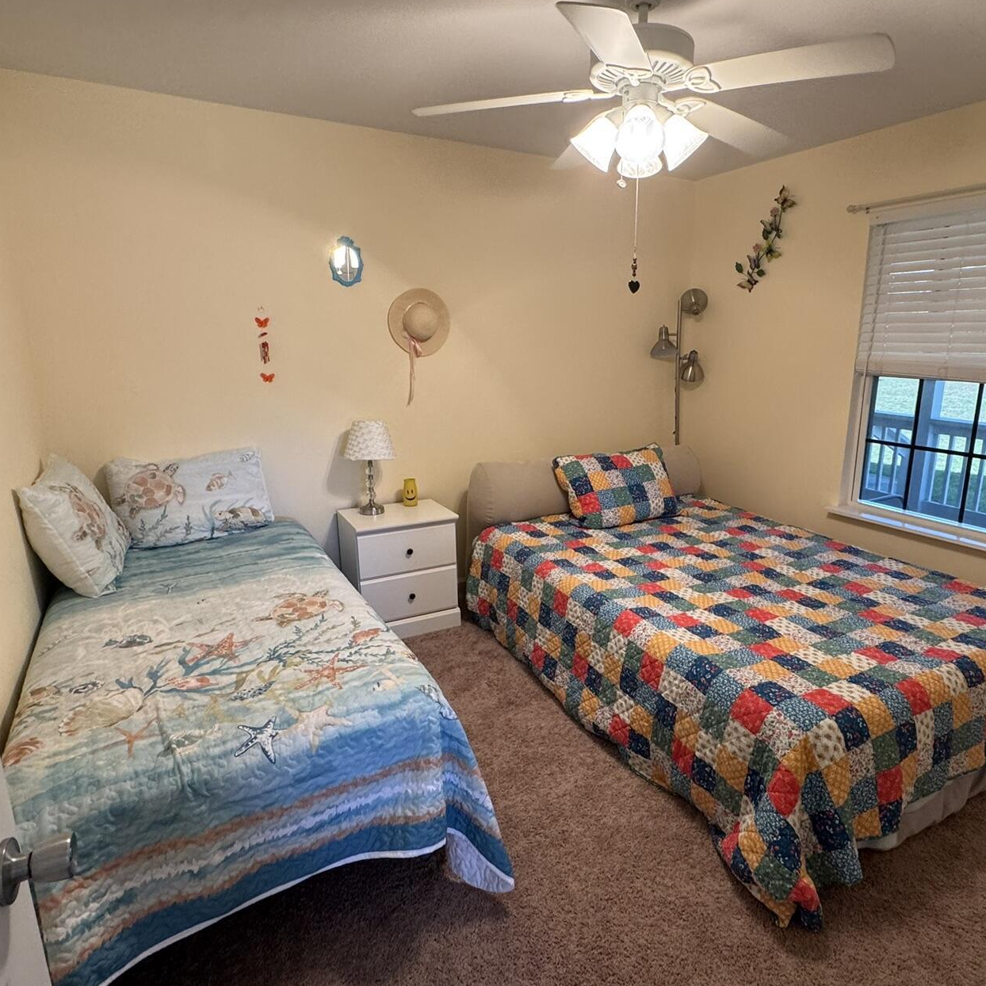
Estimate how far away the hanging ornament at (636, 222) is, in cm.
196.2
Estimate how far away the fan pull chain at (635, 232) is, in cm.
196.2
